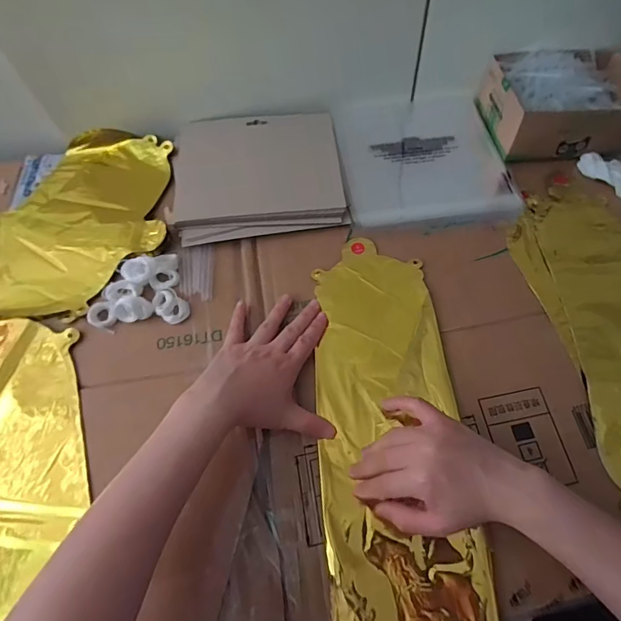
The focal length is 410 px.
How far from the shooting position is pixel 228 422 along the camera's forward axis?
0.334 metres

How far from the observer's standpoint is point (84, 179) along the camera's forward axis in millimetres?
551

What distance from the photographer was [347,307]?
17.19 inches

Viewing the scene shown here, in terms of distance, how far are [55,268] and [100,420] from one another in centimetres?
18.3

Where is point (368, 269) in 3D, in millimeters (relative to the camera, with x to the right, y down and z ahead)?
(69, -46, 457)

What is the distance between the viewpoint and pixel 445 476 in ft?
0.972

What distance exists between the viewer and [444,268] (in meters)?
0.452

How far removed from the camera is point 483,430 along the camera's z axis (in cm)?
37.1

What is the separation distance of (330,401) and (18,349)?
0.996 feet

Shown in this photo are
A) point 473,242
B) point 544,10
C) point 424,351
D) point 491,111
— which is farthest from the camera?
point 544,10

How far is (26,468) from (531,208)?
0.590 metres

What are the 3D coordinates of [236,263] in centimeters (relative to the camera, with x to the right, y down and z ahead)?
(-7.9, -5.3, 47.7)

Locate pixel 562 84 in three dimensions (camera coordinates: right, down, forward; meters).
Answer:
(0.311, -0.277, 0.473)

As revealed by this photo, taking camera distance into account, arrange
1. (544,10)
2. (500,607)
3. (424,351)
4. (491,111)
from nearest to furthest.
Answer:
(500,607) → (424,351) → (491,111) → (544,10)

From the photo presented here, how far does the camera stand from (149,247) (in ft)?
1.574

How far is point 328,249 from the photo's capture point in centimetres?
47.7

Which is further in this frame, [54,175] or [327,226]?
[54,175]

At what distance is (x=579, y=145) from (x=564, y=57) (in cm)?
11.9

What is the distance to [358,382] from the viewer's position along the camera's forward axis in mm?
400

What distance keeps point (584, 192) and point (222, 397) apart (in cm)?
49.5

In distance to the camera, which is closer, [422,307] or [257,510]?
[257,510]

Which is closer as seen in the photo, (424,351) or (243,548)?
(243,548)

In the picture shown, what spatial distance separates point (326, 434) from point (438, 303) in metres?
0.181
